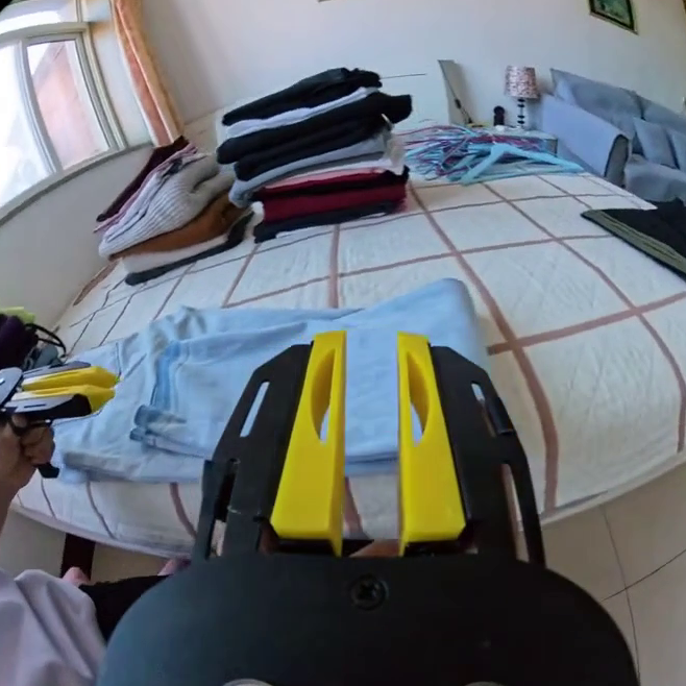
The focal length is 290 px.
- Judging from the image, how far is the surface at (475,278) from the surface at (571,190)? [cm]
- ~55.1 centimeters
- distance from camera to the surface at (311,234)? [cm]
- ~63.4 centimeters
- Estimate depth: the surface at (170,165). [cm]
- ~59.2 centimeters
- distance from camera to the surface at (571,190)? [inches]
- ~22.2 inches
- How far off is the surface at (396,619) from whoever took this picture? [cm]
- ~3.5 centimeters
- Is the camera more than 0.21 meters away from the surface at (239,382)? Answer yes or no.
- yes
